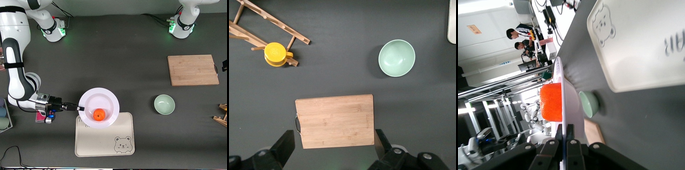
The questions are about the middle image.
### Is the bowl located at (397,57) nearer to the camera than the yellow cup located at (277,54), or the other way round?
the yellow cup

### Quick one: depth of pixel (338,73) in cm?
57 cm

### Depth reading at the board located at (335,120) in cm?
60 cm

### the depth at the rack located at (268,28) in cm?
53 cm

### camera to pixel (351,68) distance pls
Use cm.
57 cm

